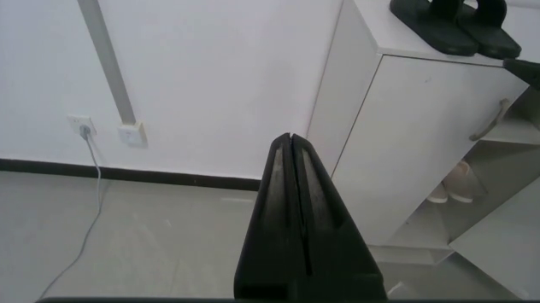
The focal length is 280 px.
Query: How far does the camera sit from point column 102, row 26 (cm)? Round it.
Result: 55 centimeters
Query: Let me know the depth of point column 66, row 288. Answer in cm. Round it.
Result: 69 centimeters
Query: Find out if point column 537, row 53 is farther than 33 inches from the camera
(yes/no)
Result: No
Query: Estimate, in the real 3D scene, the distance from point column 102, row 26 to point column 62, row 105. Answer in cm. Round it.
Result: 27 centimeters
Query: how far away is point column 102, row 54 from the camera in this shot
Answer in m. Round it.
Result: 0.58 meters
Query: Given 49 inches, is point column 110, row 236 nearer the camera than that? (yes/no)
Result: Yes
